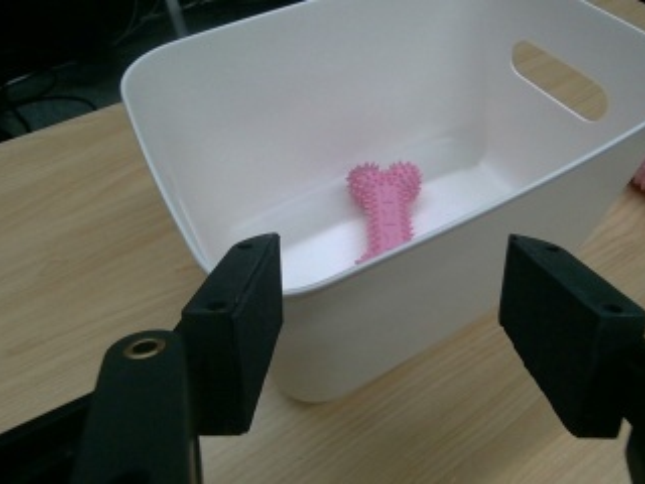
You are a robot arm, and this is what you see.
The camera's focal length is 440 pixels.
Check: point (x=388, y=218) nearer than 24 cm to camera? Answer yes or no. no
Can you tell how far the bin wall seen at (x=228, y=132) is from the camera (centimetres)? 29 cm
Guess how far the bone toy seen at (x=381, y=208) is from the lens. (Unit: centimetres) 31 cm
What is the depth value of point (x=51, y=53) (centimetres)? 168 cm
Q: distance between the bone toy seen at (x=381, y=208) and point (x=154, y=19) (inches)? 76 in
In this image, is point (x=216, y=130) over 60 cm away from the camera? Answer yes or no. no
